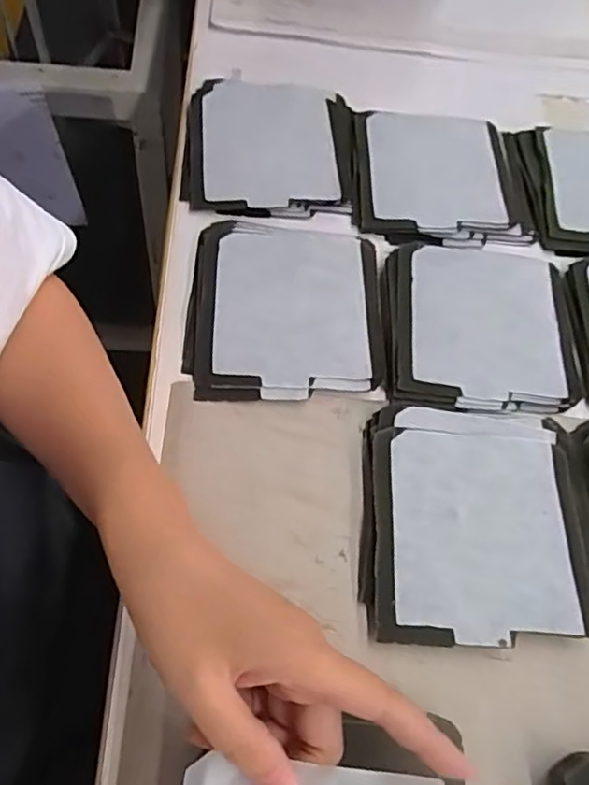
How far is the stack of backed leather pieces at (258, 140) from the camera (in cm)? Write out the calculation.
Endpoints: (186, 148), (353, 148)
Real size ~ 14.0 cm
Size in pixels = 353 - 186 = 167 px
Focal length ~ 610 px
Depth = focal length * real size / size in pixels = 610 * 14.0 / 167 = 51.1 cm
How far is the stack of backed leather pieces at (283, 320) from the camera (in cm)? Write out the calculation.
Endpoints: (188, 316), (380, 316)
Real size ~ 13.9 cm
Size in pixels = 380 - 188 = 192 px
Depth = focal length * real size / size in pixels = 610 * 13.9 / 192 = 44.2 cm
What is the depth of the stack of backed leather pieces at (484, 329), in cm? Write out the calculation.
Endpoints: (386, 330), (571, 330)
Real size ~ 13.5 cm
Size in pixels = 571 - 386 = 185 px
Depth = focal length * real size / size in pixels = 610 * 13.5 / 185 = 44.5 cm
